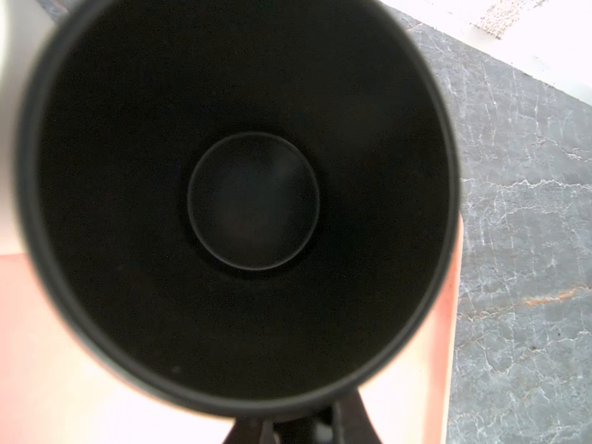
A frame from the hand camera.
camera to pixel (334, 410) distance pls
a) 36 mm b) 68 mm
b) 68 mm

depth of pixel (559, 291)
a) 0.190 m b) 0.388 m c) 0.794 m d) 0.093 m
a) 0.190 m

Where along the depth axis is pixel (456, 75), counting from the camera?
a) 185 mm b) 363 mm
a) 185 mm

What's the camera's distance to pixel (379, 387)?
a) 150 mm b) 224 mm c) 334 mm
a) 150 mm

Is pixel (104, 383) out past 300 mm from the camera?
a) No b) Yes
a) No

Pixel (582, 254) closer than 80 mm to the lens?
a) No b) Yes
a) No

